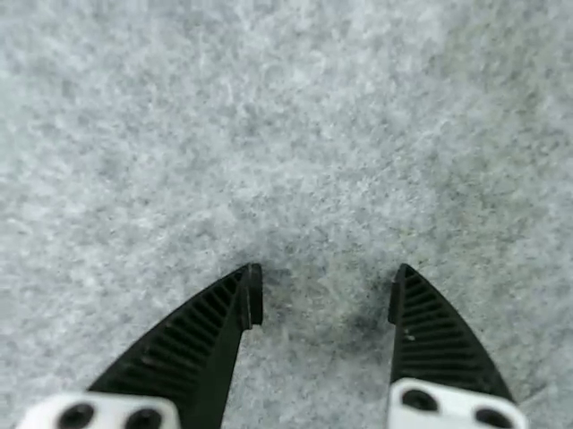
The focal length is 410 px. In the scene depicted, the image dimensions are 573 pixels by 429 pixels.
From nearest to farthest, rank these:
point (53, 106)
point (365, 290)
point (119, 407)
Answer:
point (119, 407)
point (53, 106)
point (365, 290)

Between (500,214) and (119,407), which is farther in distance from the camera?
(500,214)

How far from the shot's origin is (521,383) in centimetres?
14.1

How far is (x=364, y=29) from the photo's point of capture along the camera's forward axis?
0.101 m

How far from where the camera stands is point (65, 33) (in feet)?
0.319

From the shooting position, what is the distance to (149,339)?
92 millimetres

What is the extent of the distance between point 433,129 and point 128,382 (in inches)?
3.78

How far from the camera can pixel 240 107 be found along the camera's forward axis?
0.345ft

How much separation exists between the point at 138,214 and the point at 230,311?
38mm

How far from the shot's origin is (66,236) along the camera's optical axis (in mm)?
113

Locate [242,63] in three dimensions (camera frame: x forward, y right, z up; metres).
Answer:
(0.102, -0.008, 0.037)

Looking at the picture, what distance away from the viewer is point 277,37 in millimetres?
101

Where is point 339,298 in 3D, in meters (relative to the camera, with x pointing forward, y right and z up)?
(0.125, 0.020, -0.027)

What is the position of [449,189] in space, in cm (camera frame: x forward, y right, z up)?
(11.7, 5.0, 0.6)

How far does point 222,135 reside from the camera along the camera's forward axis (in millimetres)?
107

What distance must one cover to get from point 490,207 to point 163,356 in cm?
9.8

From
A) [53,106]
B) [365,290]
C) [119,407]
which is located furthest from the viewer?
[365,290]

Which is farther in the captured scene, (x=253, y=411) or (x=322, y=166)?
(x=253, y=411)

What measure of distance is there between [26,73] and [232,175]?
5.6 cm

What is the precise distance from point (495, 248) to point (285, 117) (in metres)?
0.076

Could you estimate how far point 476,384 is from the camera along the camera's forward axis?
0.265ft

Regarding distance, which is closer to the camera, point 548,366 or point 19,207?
point 19,207

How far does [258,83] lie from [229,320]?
60 millimetres
